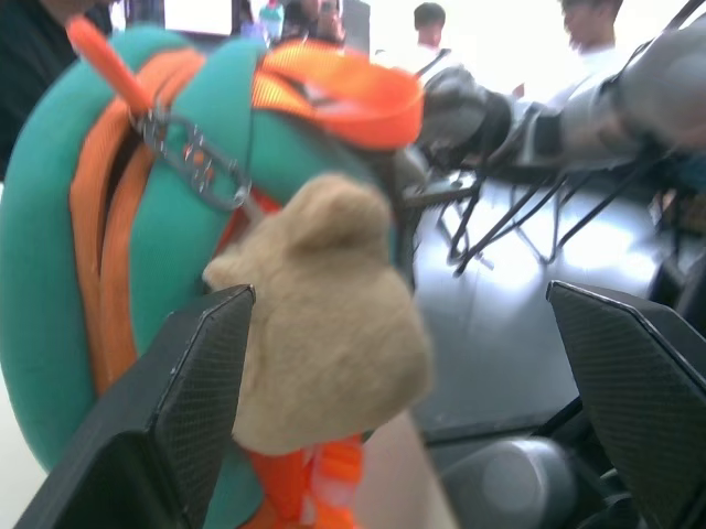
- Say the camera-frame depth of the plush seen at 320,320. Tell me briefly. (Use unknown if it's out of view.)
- It's roughly 10.8 centimetres from the lens.
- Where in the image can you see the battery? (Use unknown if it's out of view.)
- unknown
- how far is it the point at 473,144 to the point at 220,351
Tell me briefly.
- It comes to 31.4 centimetres.
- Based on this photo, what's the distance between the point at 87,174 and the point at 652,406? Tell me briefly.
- Estimated: 13.5 centimetres.
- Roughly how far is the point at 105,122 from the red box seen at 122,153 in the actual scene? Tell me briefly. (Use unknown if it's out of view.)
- unknown
